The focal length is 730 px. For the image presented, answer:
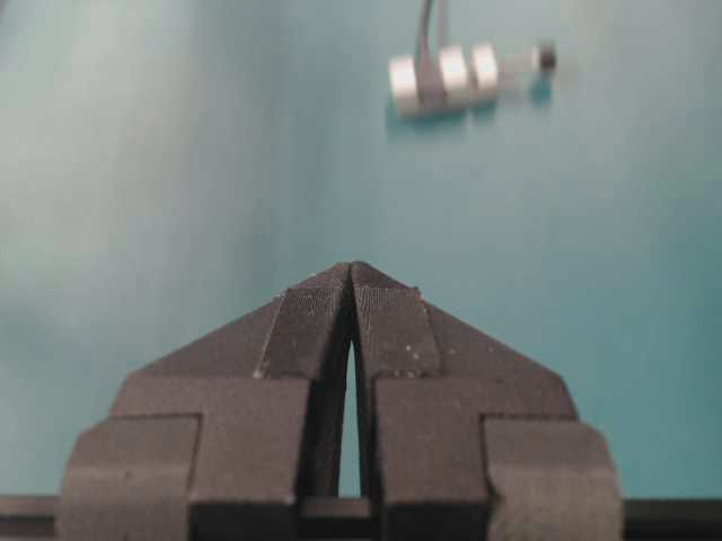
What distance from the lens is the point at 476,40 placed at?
0.50 m

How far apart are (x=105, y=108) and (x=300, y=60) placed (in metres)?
0.14

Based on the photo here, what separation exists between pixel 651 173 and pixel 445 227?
0.12 m

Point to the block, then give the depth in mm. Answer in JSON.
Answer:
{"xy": [447, 74], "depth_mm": 446}

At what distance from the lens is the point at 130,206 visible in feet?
1.51

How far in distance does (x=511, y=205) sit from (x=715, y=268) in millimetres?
112

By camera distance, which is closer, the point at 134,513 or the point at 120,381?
the point at 134,513

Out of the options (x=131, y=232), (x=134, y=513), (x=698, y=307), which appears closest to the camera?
(x=134, y=513)

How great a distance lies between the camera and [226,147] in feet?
1.56

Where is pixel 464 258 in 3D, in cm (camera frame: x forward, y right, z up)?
(40.6, 5.9, 1.2)

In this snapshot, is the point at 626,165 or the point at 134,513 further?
the point at 626,165

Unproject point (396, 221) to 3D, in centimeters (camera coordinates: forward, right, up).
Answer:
(42.6, 2.3, 3.4)

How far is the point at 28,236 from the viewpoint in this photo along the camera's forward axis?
459 millimetres

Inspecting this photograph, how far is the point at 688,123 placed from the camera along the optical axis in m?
0.43

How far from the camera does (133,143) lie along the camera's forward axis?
489 mm

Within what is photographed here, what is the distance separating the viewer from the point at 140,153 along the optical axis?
48.3 cm

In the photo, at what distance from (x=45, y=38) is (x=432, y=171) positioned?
33.2cm

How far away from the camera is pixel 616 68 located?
46.5 cm
